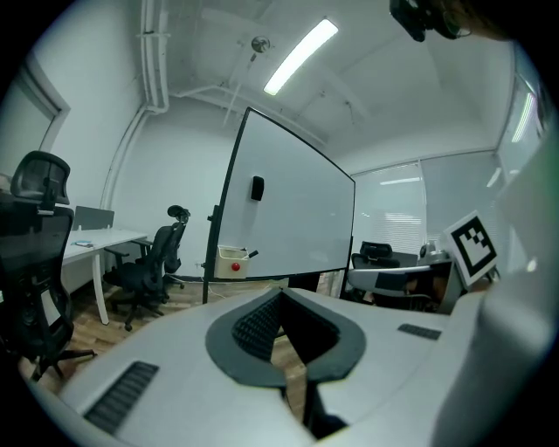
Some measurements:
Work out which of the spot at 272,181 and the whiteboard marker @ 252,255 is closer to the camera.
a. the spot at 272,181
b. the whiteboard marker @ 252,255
b

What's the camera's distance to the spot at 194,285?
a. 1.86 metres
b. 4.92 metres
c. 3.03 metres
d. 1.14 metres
a

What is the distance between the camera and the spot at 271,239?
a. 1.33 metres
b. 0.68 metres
b

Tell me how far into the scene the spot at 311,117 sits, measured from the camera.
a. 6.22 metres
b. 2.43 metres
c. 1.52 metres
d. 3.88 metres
b

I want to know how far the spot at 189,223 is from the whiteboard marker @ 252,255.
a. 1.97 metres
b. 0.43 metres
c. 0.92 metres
a

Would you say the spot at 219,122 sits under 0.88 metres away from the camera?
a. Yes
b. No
b

